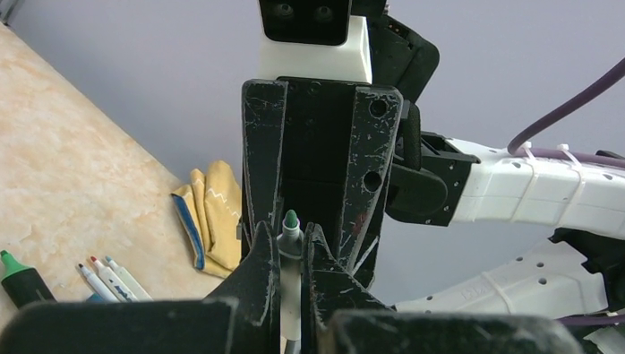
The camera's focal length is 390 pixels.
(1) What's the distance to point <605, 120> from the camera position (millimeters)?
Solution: Maybe 634 millimeters.
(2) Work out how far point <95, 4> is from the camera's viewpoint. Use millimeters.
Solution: It's 656 millimeters away.
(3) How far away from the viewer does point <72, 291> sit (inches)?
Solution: Roughly 13.4 inches.
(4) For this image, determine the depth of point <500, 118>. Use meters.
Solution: I'd estimate 0.647 meters.
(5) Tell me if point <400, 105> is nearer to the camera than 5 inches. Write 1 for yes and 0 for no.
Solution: 0
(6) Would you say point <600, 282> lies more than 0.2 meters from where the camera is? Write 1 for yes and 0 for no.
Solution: 1
